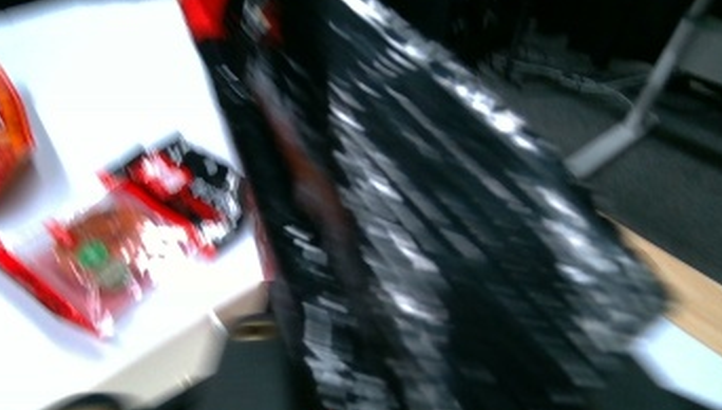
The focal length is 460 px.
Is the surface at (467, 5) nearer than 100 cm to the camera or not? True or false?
false

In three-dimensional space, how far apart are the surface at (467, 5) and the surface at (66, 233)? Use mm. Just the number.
1677

